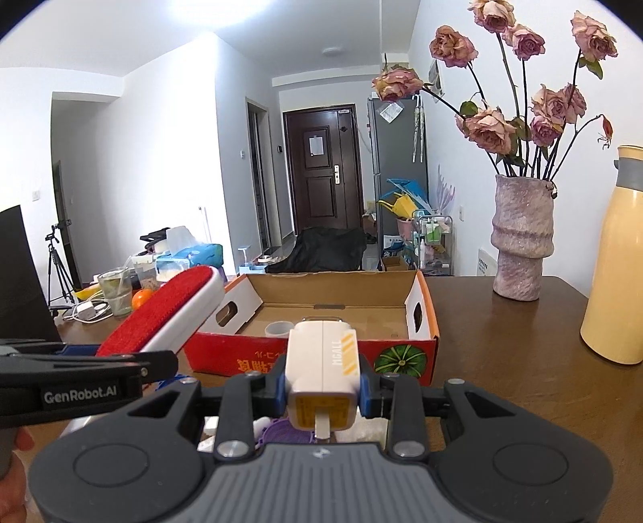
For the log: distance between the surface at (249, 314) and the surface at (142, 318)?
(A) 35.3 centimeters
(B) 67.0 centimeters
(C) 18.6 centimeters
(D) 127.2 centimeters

A

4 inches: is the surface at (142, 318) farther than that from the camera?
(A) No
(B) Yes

B

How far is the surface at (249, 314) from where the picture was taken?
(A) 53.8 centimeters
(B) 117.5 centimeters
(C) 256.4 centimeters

A

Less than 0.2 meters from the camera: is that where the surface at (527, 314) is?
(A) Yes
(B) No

B

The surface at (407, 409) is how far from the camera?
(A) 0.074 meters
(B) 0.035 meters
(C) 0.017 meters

A

